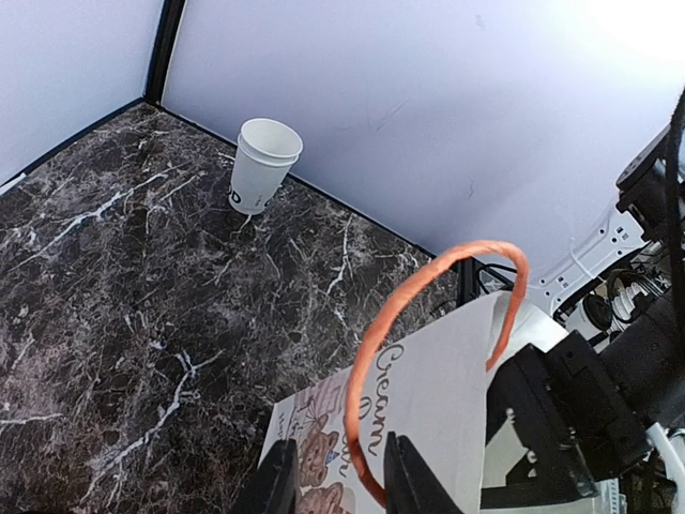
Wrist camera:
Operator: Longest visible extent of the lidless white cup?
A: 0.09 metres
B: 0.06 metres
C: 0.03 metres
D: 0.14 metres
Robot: D
